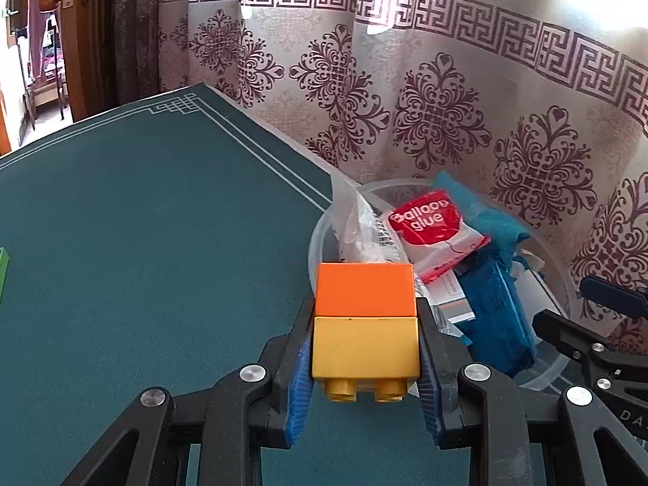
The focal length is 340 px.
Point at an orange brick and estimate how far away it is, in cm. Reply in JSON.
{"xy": [348, 288], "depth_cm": 10.7}
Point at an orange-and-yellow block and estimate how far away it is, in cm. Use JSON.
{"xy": [367, 320], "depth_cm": 10.0}
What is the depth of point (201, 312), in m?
0.219
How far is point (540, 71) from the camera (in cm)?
25.5
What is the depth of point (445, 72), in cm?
35.2
